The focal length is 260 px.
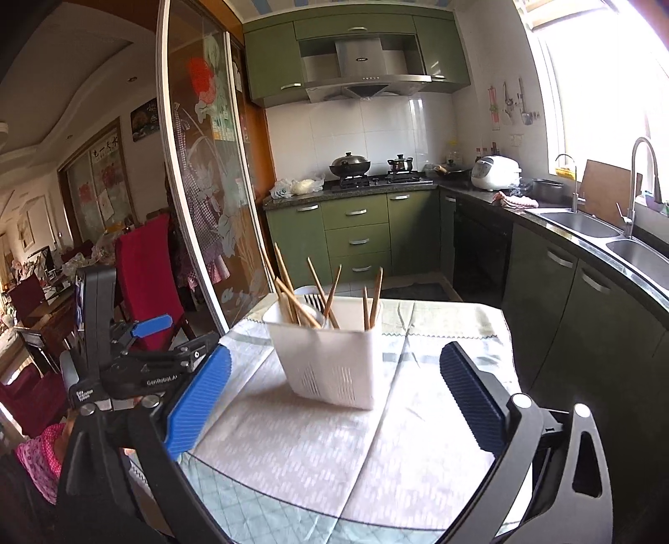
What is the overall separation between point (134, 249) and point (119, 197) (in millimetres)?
2409

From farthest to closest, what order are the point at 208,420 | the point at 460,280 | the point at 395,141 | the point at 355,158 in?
the point at 395,141, the point at 355,158, the point at 460,280, the point at 208,420

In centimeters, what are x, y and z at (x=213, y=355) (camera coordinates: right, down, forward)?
(-5.0, 3.3, 9.6)

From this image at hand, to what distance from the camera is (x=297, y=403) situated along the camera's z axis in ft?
1.20

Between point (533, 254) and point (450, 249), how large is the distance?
36.23 inches

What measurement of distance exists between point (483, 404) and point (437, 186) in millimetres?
1866

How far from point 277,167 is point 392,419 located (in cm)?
225.1

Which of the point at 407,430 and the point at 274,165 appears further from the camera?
the point at 274,165

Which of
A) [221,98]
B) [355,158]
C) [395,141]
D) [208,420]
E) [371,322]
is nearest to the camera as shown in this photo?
[371,322]

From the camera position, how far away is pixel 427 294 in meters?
1.83

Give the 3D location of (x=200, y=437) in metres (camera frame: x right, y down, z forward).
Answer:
(-0.206, 0.254, 0.308)

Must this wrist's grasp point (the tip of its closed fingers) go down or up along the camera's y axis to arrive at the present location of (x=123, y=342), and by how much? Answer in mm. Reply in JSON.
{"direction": "down", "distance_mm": 31}

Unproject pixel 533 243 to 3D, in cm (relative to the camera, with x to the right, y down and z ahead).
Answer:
(77.6, -12.5, 76.3)

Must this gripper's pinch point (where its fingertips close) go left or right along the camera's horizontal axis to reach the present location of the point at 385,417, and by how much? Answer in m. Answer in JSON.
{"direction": "right", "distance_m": 0.075}

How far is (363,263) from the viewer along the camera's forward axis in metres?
1.97

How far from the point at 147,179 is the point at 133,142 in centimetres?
51.7

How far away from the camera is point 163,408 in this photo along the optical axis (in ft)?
0.21

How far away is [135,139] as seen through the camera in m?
1.90

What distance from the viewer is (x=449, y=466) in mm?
227

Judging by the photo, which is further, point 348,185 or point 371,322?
point 348,185

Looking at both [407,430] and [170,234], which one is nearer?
[407,430]

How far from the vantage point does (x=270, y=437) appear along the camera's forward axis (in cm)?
31.1

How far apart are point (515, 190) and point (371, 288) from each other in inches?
51.69

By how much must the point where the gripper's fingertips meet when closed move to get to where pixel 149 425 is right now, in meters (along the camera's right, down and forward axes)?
(-0.056, 0.009, -0.076)

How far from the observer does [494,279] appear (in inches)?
44.18

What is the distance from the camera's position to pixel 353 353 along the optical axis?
0.932ft

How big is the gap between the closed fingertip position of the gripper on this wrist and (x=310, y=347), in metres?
0.18
